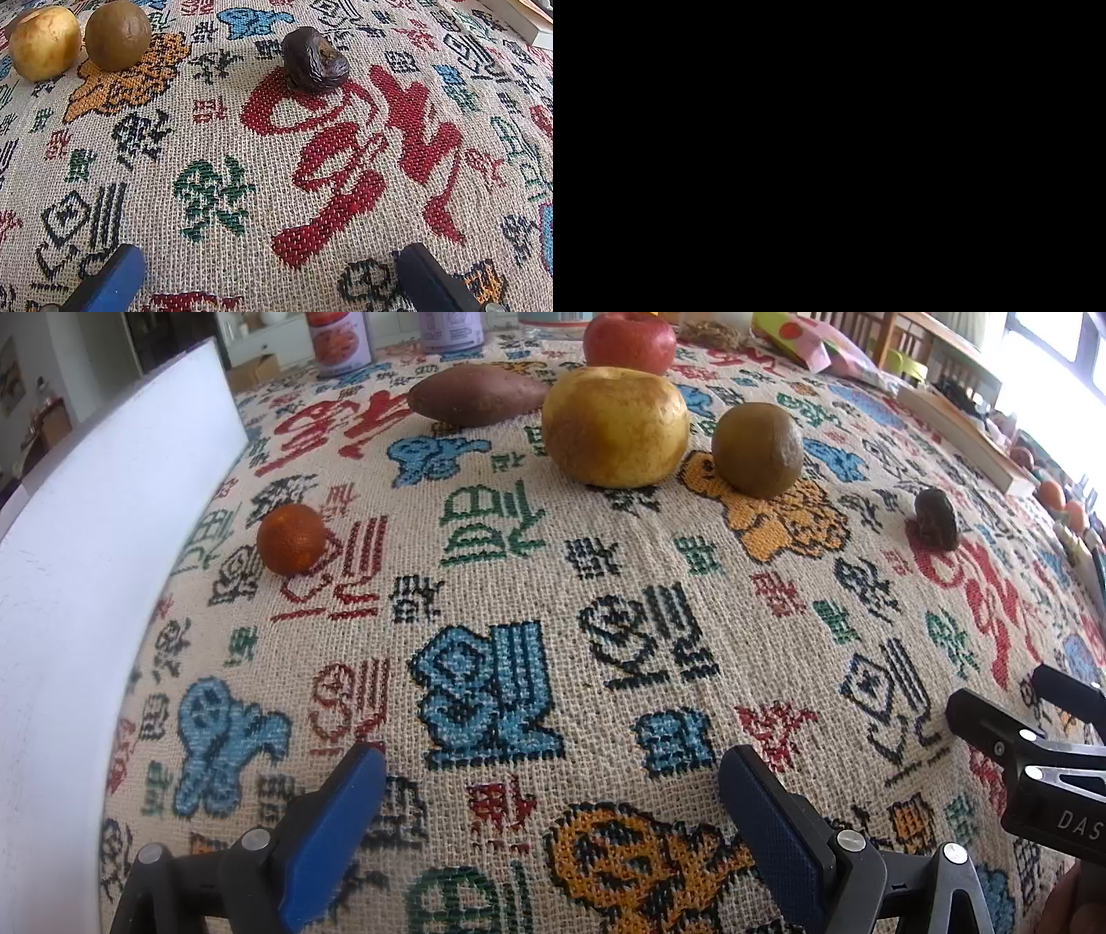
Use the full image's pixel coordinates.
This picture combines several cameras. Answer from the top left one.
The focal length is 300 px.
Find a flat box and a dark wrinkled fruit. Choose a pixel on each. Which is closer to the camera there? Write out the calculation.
Flat box: pixel (504, 1), depth ≈ 23.9 cm
Dark wrinkled fruit: pixel (315, 60), depth ≈ 14.2 cm
Comparison: 14.2 < 23.9
Answer: dark wrinkled fruit
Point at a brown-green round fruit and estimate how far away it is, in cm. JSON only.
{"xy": [118, 35], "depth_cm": 15.7}
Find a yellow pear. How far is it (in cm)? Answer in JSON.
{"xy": [45, 49], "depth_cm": 15.5}
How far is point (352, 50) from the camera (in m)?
0.18
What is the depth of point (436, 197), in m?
0.12
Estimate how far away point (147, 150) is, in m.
0.14
